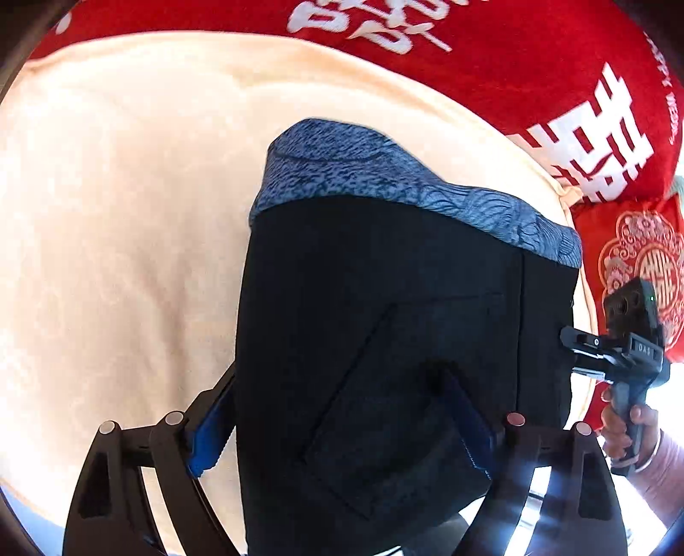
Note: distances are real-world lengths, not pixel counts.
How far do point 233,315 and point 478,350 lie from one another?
13.6 cm

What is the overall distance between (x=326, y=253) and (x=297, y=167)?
0.104 feet

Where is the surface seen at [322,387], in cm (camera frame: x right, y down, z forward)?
(-0.7, 3.0, 7.7)

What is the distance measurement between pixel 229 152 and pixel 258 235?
124 millimetres

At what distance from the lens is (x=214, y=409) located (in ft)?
0.236

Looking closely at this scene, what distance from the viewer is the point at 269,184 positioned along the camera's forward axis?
8.5 centimetres

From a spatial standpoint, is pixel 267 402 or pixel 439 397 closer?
pixel 267 402

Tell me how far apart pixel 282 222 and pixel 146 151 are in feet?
0.500

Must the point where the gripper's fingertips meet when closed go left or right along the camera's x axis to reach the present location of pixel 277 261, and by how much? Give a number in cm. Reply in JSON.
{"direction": "left", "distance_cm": 2.1}

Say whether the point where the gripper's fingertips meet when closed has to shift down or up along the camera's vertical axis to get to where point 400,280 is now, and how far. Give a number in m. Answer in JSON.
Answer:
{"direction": "up", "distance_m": 0.039}

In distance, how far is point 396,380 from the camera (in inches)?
3.57

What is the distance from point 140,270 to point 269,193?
0.111m

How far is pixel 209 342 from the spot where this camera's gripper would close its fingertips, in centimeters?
8.0

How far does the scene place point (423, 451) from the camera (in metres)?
0.093

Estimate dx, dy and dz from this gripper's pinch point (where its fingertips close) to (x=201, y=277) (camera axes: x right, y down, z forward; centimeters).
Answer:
(-8.8, -4.3, 1.5)

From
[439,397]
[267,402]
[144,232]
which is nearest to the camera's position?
[267,402]

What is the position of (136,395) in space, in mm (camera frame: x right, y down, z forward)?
(-124, 62, 112)

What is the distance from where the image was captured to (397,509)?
0.084m

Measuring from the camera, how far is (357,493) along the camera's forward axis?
0.258 feet

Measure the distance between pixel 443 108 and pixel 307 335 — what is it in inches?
11.79

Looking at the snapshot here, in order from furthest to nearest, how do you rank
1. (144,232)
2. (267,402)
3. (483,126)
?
(483,126) > (144,232) > (267,402)

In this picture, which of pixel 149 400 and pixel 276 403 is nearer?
pixel 276 403

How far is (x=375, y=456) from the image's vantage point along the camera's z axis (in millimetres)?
85

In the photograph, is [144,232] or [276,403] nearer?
[276,403]

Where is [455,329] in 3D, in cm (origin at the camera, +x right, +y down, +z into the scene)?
(4.8, 1.7, 10.8)

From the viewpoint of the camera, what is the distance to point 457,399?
0.085 metres

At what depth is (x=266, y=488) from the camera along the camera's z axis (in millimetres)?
68
